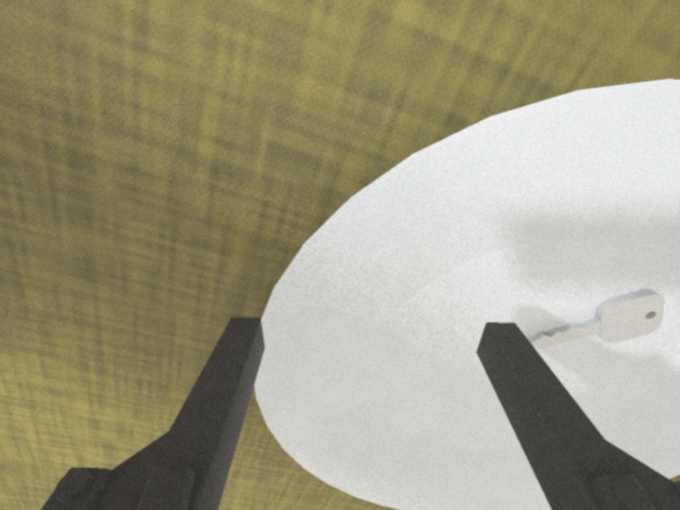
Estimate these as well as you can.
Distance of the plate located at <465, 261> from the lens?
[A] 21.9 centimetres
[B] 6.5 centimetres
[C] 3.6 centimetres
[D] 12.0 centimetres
D

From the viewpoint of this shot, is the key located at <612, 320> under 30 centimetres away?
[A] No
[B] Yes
B

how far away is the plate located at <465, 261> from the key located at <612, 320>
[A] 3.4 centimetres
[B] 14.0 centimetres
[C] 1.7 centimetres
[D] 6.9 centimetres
D

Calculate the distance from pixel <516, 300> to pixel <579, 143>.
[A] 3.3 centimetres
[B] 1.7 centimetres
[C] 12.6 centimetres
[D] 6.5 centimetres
D

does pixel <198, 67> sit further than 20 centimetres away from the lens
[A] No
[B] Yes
A

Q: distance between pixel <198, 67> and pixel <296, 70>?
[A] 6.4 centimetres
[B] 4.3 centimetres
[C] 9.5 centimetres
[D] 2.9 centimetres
D

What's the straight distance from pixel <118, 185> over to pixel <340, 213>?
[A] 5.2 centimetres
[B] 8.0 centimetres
B

